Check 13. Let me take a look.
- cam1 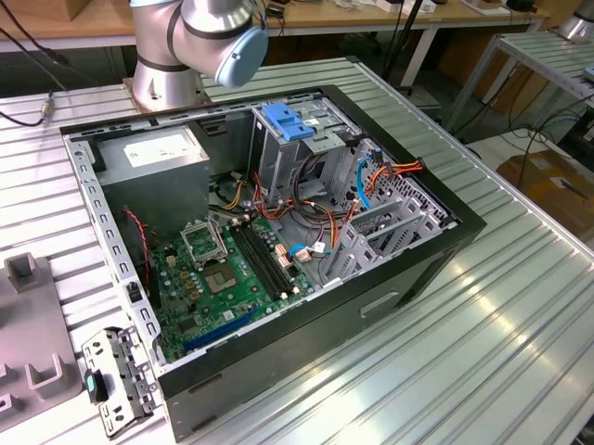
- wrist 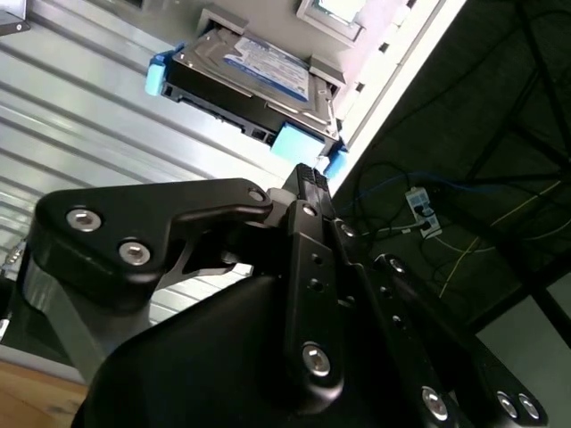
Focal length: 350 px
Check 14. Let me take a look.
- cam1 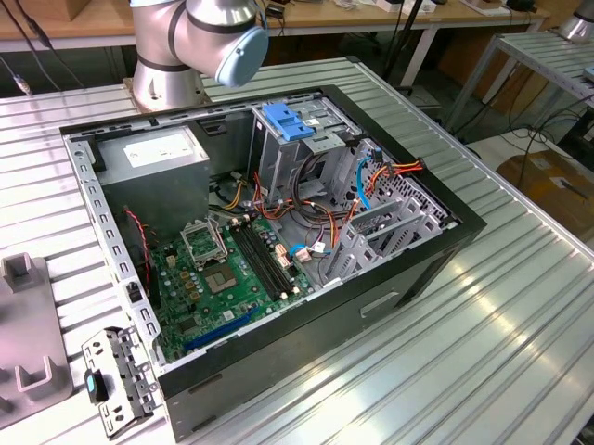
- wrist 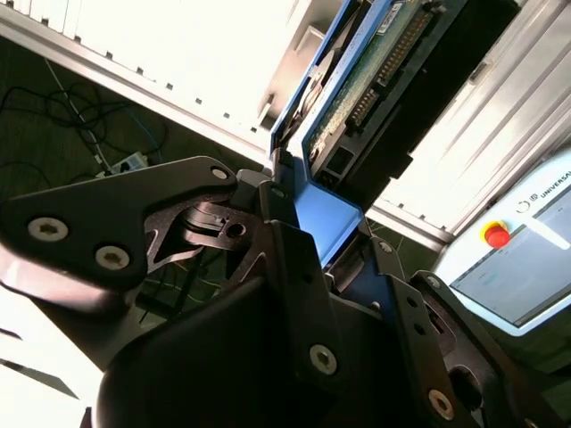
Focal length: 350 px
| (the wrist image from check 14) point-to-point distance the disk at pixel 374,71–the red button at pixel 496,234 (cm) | 44.0 |
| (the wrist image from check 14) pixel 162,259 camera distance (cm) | 10.0 |
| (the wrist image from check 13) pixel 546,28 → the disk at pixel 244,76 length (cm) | 119.2 |
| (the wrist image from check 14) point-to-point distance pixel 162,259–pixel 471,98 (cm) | 45.4 |
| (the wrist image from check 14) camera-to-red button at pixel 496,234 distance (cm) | 47.1 |
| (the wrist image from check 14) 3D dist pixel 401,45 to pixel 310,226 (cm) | 6.8 |
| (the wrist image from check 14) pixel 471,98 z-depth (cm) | 43.4 |
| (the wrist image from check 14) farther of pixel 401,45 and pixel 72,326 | pixel 401,45 |
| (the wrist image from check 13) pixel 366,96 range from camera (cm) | 34.1 |
